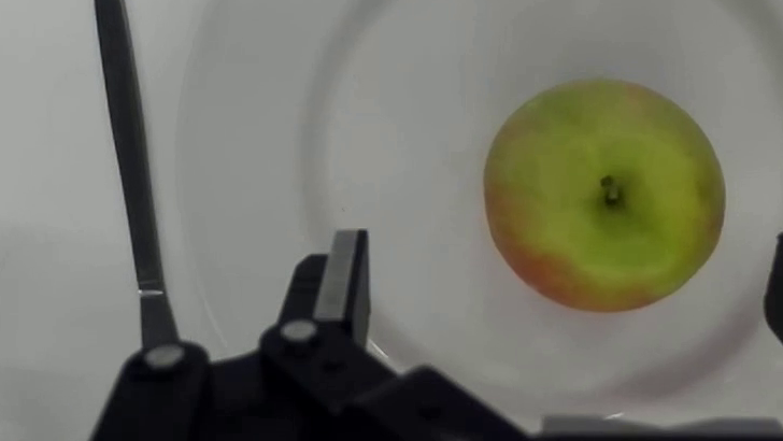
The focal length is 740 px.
width of the apple seen at (606, 197) less than 0.03m? (Y/N)
Answer:
N
Right or left: which way would the apple seen at (606, 197) need to move to be horizontally centred in the frame?
Answer:
left
